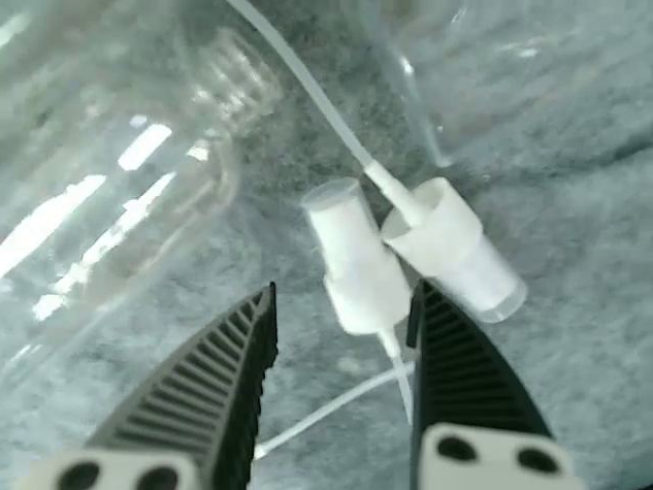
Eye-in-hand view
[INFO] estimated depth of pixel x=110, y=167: 0.131 metres
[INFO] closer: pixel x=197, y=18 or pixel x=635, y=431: Pixel x=197, y=18
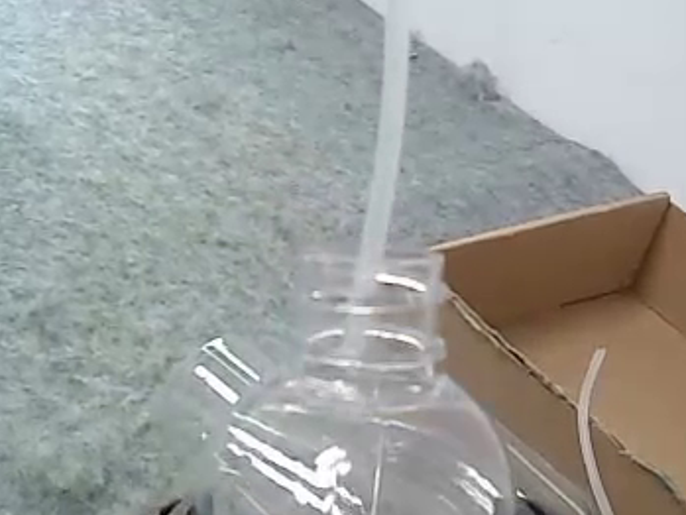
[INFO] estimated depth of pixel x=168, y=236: 0.369 metres
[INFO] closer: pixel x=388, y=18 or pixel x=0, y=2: Pixel x=0, y=2
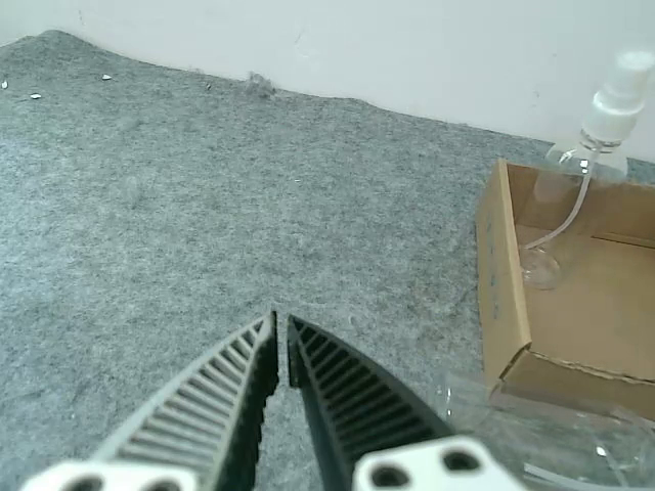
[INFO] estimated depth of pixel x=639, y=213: 0.334 metres
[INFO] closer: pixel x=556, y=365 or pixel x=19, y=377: Pixel x=556, y=365
